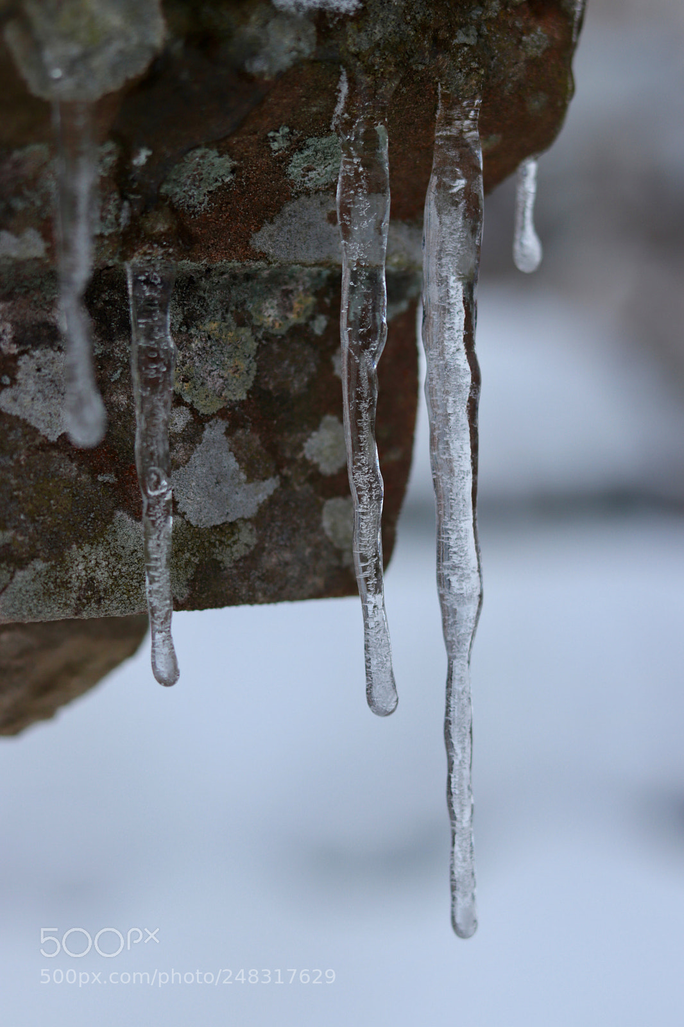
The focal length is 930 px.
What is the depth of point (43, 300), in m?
0.181
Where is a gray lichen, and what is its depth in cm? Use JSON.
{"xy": [218, 484], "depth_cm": 20.1}
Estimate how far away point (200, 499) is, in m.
0.199
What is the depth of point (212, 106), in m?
0.158
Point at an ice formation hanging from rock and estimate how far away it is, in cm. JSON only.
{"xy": [454, 447], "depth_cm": 19.1}
